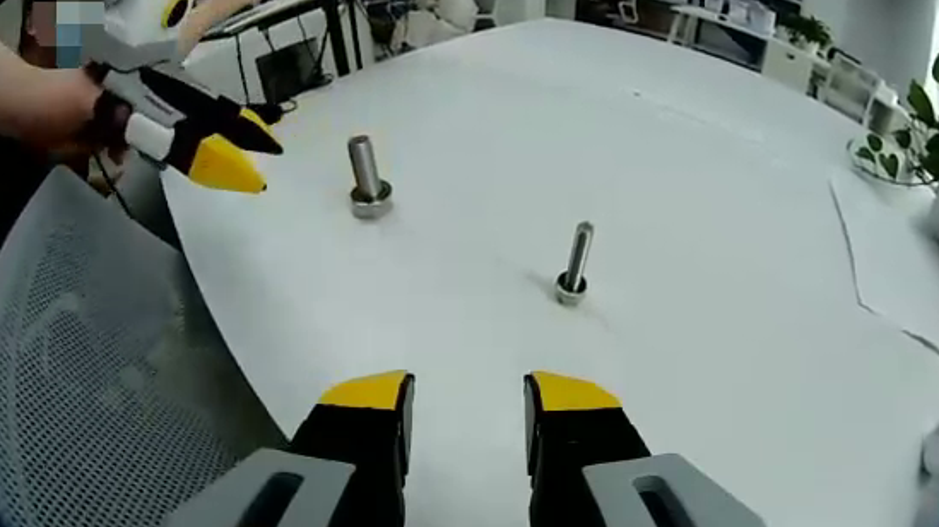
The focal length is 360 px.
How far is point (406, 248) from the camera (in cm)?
26.9
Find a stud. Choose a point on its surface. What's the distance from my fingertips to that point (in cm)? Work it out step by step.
Where the fingertips would meet: at (484, 363), depth ~ 12.8 cm
Stud: at (366, 173), depth ~ 28.2 cm
Ahead = object depth - fingertip depth = 28.2 - 12.8 = 15.4 cm
Right of the fingertips ~ -8.1 cm
Down from the fingertips ~ -9.0 cm
Total distance = sqrt(ahead**2 + right**2 + down**2) = sqrt(15.4**2 + (-8.1)**2 + (-9.0)**2) = 19.6 cm
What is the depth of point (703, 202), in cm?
28.5
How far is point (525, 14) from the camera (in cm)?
323.9
